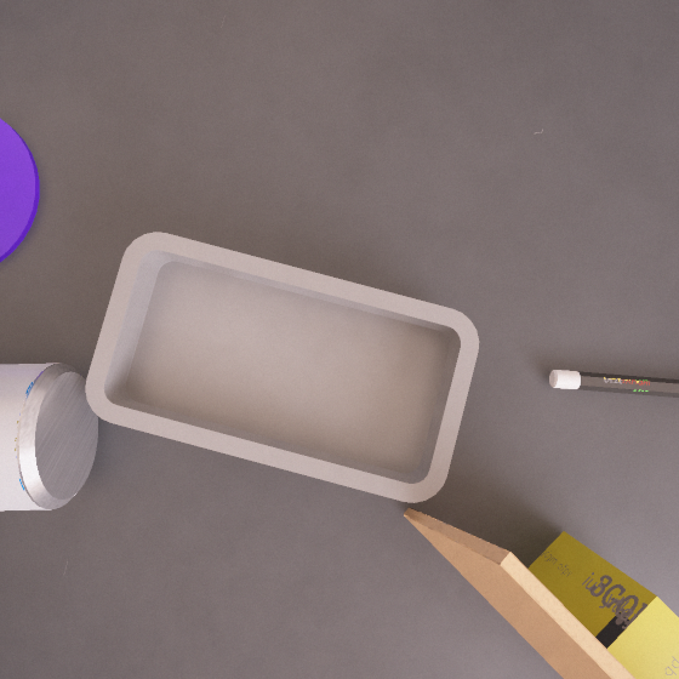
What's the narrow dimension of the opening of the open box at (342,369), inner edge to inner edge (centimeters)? ~7.5 cm
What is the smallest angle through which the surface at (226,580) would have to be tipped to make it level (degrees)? ~0 degrees
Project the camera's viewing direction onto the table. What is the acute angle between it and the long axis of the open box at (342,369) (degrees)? ~79 degrees
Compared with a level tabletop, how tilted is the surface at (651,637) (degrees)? ~0 degrees
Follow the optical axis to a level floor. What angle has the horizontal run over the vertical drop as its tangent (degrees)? ~4 degrees
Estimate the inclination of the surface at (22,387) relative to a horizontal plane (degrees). ~43 degrees
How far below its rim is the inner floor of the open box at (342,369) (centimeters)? ~2.6 cm
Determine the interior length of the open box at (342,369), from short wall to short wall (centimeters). ~15.6 cm
